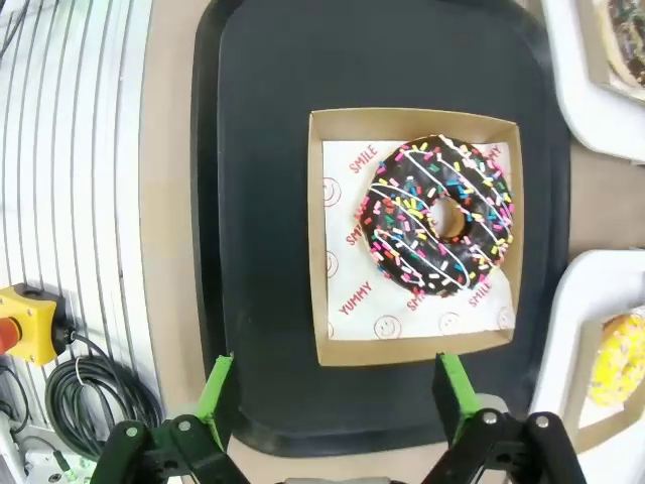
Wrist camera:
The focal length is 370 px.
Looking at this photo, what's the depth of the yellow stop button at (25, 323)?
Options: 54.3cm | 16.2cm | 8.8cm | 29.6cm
29.6cm
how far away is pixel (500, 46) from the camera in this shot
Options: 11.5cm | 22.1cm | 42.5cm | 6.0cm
22.1cm
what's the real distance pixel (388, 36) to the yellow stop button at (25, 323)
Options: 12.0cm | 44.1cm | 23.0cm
44.1cm
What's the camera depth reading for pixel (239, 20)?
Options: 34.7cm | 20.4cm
20.4cm
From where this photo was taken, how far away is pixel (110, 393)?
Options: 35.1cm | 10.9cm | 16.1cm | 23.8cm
35.1cm
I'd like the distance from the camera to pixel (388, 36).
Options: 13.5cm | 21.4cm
21.4cm
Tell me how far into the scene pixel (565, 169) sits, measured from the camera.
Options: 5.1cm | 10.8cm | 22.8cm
22.8cm
